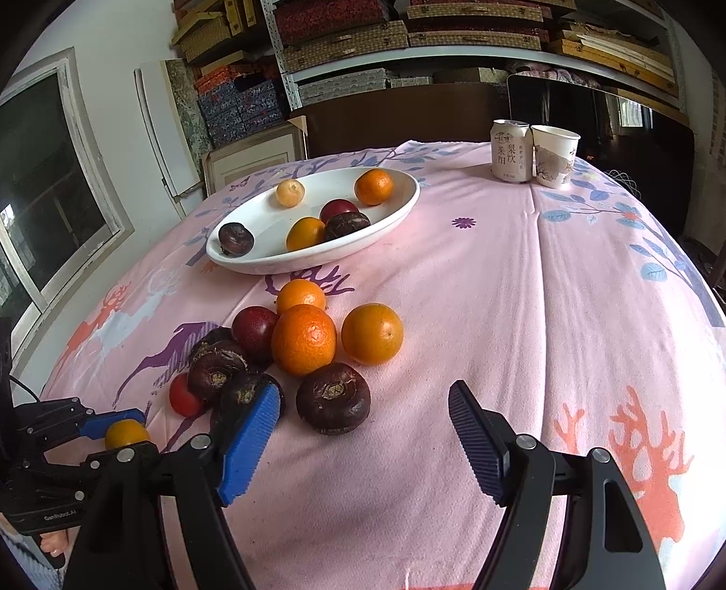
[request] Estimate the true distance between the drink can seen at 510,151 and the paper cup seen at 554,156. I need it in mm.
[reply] 64 mm
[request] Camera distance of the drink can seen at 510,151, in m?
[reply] 0.320 m
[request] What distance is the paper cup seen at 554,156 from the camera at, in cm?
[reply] 28.4 cm
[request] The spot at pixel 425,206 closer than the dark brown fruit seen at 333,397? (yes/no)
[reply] No
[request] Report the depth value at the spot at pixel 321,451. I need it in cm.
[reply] 13.6 cm
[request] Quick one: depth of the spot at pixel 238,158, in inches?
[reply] 48.0 in
